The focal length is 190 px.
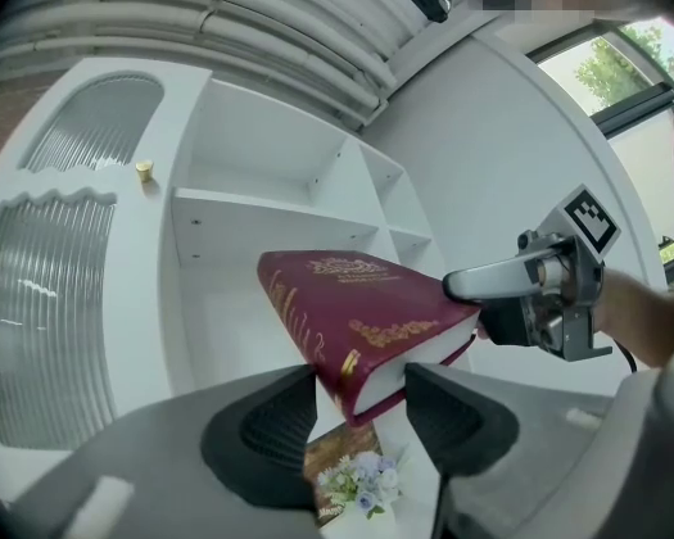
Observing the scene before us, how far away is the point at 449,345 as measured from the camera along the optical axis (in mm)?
117

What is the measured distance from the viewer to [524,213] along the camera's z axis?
22.19 inches

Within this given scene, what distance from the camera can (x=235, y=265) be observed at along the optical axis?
1.361ft

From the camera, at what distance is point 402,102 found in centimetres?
96.3

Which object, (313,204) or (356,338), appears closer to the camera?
(356,338)

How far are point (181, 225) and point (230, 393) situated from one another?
0.863ft

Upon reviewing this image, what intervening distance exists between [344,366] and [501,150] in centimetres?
105.7

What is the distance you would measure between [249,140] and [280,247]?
1.028 feet

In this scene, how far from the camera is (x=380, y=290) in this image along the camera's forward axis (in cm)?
13.7

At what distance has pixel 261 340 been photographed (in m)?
0.412

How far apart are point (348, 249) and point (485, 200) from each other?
69.6cm

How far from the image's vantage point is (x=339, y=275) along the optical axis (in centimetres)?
15.8

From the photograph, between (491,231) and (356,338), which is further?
(491,231)

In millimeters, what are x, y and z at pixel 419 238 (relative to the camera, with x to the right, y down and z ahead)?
(250, -97, 553)

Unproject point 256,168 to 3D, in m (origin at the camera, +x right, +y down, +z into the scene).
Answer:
(-0.248, -0.301, 0.530)

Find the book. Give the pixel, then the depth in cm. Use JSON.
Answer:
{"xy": [357, 312], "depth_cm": 11.6}

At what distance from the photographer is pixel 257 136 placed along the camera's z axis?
0.429m

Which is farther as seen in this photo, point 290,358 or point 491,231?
point 491,231

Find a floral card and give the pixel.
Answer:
(348, 470)
